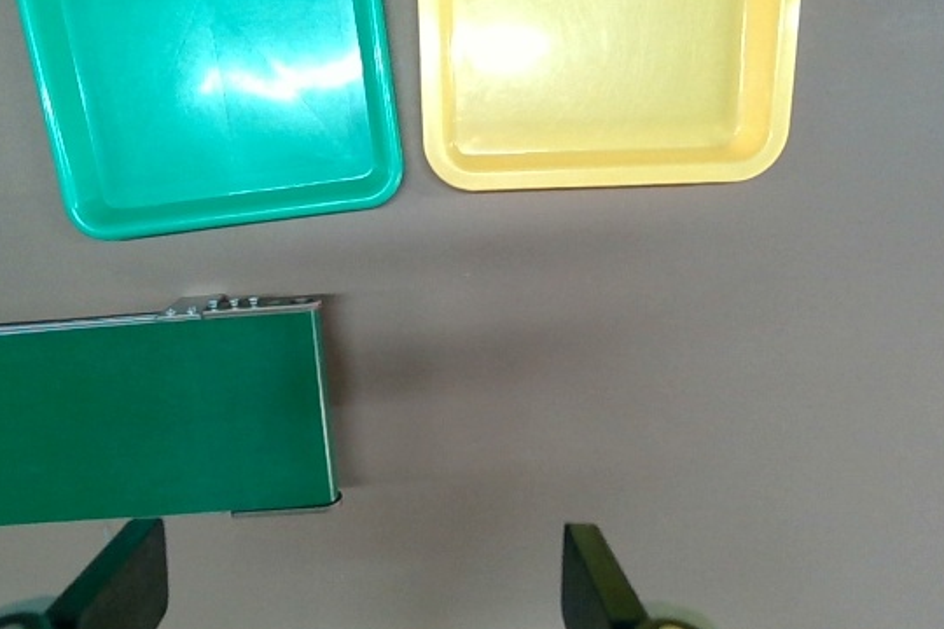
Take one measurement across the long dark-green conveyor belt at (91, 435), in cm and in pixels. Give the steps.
Physical size ~ 15.1 cm
Opposite edges: (84, 319), (96, 518)
Apparent size = sqrt((96 - 84)**2 + (518 - 319)**2) = 199 px
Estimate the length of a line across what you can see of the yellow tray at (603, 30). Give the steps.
Physical size ~ 26.6 cm
Opposite edges: (420, 32), (798, 32)
Apparent size = 798 - 420 = 378 px
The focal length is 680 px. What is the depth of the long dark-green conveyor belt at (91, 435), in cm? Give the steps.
Distance = focal length * physical size / apparent size = 680 * 15.1 / 199 = 51.6 cm
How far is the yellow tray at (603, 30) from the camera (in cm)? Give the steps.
Distance = focal length * physical size / apparent size = 680 * 26.6 / 378 = 47.9 cm
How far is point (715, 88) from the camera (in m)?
0.50
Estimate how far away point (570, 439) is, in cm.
56.6
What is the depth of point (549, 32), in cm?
49.3
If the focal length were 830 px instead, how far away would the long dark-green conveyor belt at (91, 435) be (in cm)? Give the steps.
Distance = focal length * physical size / apparent size = 830 * 15.1 / 199 = 63.0 cm
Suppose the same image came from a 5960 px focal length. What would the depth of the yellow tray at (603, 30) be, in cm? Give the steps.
Distance = focal length * physical size / apparent size = 5960 * 26.6 / 378 = 419.4 cm
